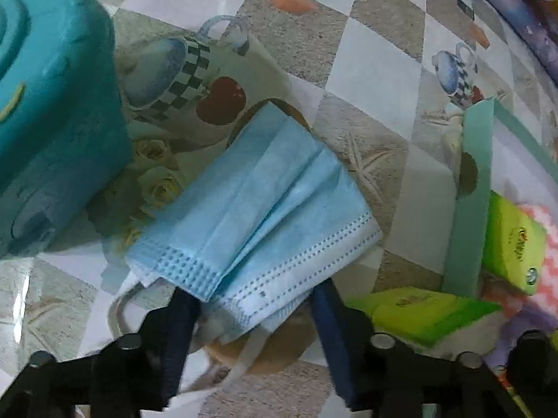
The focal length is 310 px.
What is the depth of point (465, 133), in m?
0.172
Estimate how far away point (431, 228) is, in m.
0.162
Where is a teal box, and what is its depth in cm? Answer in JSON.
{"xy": [33, 116], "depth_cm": 4.3}
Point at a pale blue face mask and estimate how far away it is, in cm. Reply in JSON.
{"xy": [274, 216], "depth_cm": 11.1}
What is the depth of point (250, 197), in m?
0.110
